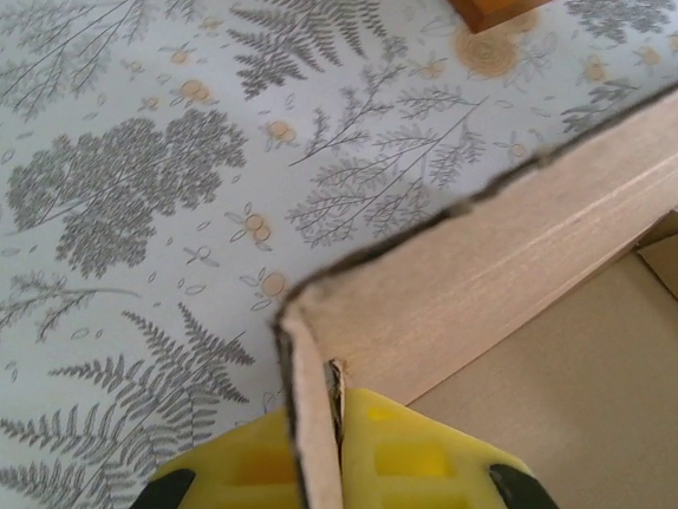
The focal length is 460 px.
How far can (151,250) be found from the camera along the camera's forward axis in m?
0.245

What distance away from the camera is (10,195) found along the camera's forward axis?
0.809 feet

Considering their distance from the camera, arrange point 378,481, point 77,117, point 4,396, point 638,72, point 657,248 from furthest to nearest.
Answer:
point 638,72, point 77,117, point 657,248, point 4,396, point 378,481

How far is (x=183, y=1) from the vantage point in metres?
0.296

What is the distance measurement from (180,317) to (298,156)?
0.113 metres

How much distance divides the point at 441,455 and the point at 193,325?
0.190 m

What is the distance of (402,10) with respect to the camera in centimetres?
31.2

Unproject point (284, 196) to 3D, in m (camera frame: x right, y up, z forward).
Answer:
(-0.031, 0.033, 0.262)

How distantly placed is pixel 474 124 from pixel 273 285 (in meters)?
0.162

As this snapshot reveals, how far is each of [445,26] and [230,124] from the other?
0.536 feet

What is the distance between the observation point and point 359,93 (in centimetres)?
28.8

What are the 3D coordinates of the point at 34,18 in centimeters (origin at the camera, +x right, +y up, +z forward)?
(-19.1, 14.8, 28.1)

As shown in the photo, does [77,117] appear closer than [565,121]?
Yes

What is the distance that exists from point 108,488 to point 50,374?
0.061 meters

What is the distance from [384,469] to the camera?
0.073m

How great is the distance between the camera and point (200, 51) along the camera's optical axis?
286 millimetres

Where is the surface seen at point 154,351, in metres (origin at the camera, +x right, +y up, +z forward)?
(-0.093, -0.049, 0.231)

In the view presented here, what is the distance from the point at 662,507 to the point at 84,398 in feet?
0.944

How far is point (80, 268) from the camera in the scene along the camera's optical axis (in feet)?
0.783

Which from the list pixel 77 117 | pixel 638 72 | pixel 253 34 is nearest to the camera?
pixel 77 117

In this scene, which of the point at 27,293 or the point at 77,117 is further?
the point at 77,117

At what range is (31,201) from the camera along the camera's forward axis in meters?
0.247

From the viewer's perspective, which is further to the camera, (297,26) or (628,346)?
(297,26)
